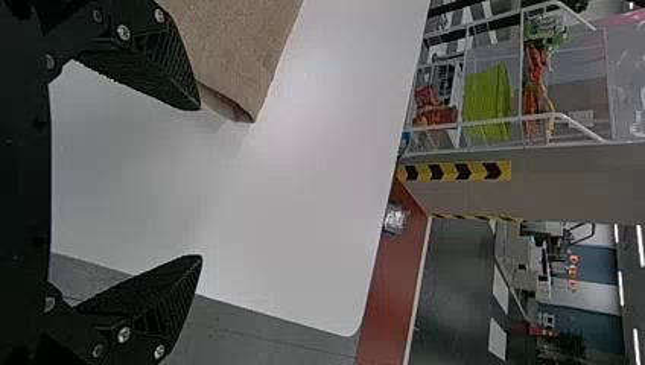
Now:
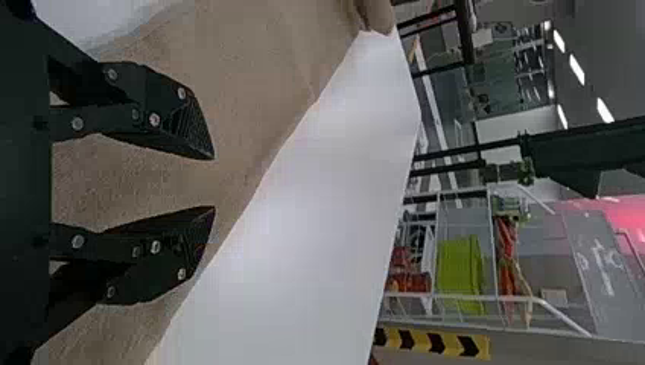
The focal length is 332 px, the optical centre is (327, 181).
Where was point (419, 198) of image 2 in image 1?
[447, 35]
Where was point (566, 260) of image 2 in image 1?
[601, 81]
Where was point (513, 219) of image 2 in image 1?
[546, 42]
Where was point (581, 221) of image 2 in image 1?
[630, 32]
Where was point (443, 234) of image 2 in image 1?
[472, 70]
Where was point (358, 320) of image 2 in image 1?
[389, 114]
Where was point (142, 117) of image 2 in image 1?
moved
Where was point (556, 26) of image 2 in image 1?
out of view
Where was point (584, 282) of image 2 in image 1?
[612, 95]
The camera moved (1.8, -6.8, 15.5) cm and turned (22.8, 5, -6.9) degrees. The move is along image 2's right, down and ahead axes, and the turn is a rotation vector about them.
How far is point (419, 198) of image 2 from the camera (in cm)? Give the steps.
Match in image 1: (447, 35)
Lens distortion: small
With the camera's turn undone = (447, 35) rotated by (-22.8, -5, 6.9) degrees = (414, 189)
Shift in y = 189 - 198 = -9 px, too small to triangulate
Depth ≈ 232.5 cm
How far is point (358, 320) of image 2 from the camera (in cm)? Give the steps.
Match in image 1: (389, 114)
Lens distortion: small
With the camera's turn undone = (389, 114) rotated by (-22.8, -5, 6.9) degrees = (359, 254)
Shift in y = 254 - 320 = -66 px
Pixels from centre = 254 - 181 = 73 px
Depth = (focal length · move down - pixels from centre · move ahead) / shift = (332 · (-6.8) - 73 · 15.5) / (-66) = (-2257.6 - 1131.5) / (-66) = -3389.1 / (-66) = 51.4 cm
